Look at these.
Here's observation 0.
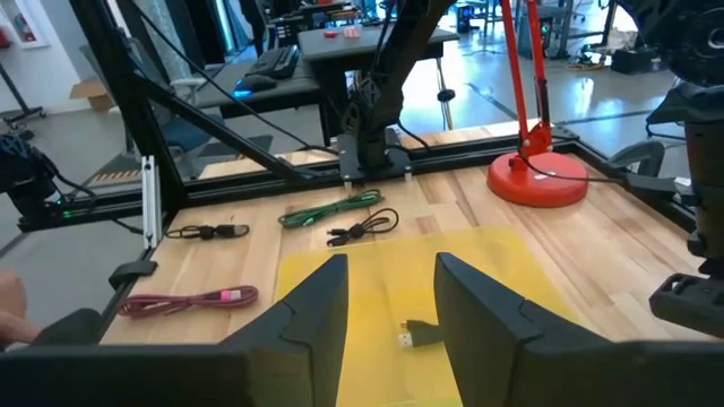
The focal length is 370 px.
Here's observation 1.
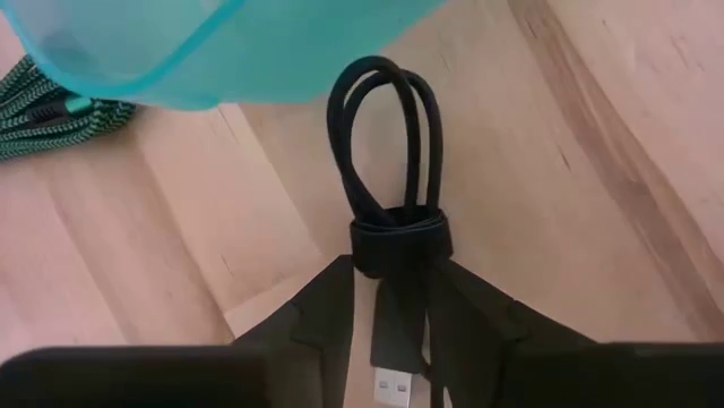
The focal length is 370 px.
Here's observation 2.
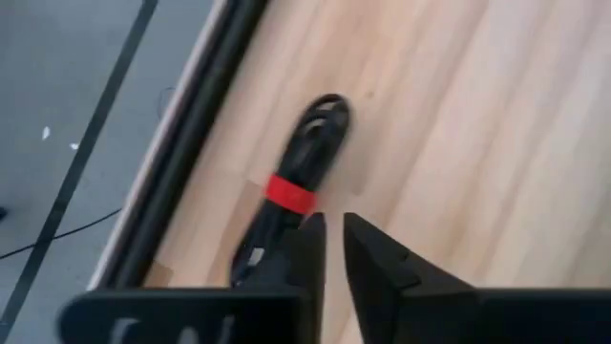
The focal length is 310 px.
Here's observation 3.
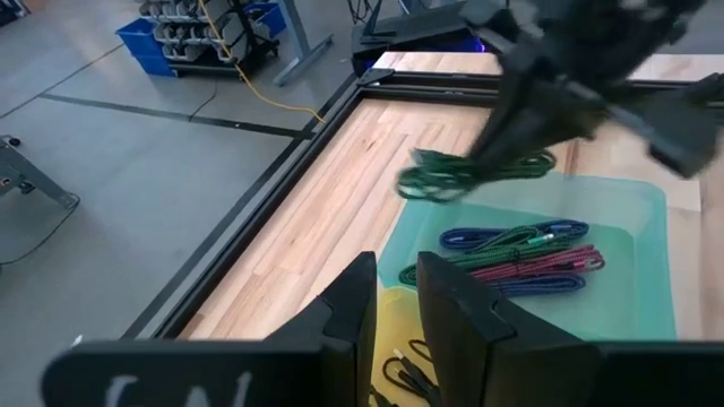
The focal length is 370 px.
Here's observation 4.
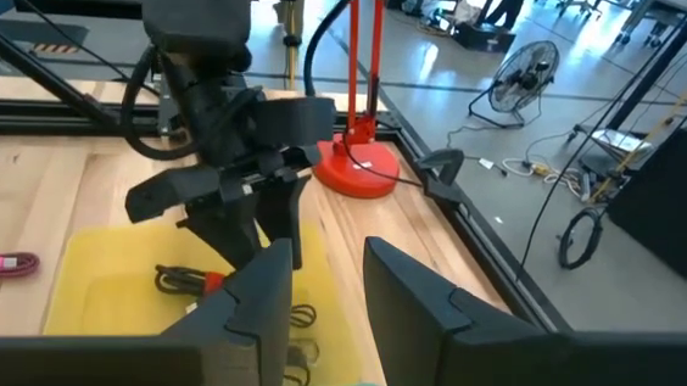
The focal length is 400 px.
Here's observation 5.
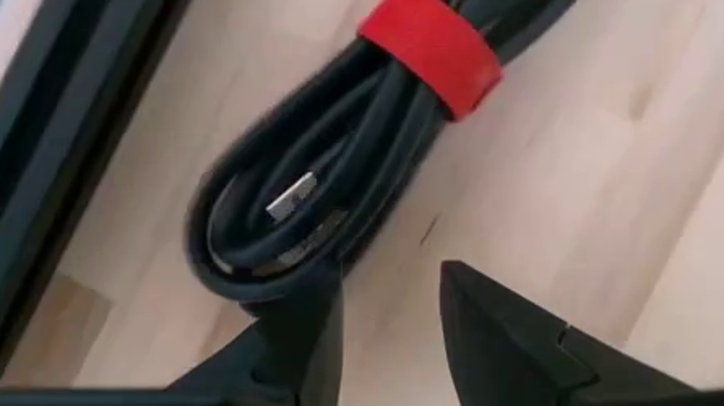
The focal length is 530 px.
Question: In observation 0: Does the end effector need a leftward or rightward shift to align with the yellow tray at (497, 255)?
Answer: right

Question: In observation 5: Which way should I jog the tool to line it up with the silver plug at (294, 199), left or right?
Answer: left

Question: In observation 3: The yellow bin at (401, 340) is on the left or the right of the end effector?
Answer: right

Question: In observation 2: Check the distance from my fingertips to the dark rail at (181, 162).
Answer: 12.4 cm

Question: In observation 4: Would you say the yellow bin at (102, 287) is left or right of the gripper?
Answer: left

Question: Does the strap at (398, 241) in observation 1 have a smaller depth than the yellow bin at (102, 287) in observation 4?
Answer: yes

